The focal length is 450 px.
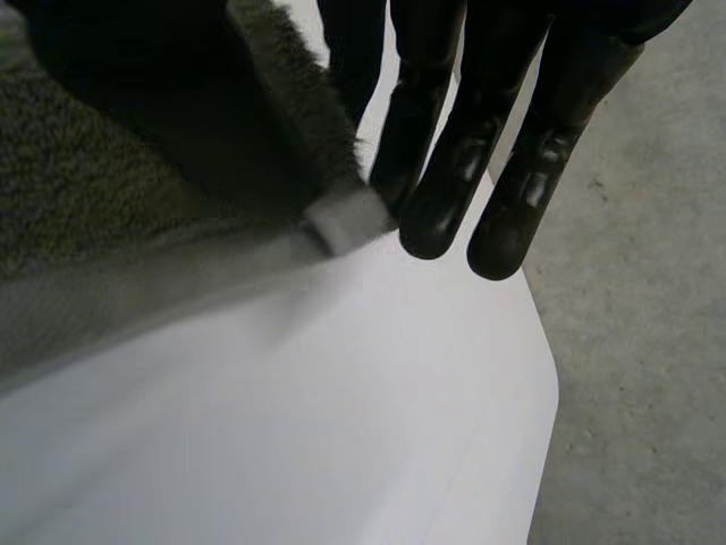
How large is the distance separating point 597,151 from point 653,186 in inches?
2.68

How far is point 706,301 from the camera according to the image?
48.0cm

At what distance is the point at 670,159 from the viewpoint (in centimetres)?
45.3

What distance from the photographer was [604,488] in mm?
612

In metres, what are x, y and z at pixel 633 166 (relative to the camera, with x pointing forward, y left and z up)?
(0.471, -0.292, 0.109)

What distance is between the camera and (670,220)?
18.54 inches

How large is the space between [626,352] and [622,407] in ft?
0.259

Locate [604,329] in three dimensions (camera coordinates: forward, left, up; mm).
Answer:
(543, -299, -75)

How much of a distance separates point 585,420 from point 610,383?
6.8 cm

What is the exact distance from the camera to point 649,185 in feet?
1.542

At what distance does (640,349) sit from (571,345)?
7.6 cm

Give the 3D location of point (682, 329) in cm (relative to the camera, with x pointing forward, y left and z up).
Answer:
(50.1, -36.6, -6.9)

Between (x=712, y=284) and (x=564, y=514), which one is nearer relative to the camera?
(x=712, y=284)

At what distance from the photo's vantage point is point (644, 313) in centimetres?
51.4

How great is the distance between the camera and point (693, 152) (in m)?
0.443

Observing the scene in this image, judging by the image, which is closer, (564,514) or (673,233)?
(673,233)

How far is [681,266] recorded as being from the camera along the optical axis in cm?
48.1

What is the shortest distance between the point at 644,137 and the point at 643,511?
48.9 centimetres

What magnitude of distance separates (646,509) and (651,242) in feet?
1.217

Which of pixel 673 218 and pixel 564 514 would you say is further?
pixel 564 514

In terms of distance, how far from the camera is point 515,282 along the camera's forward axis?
531mm
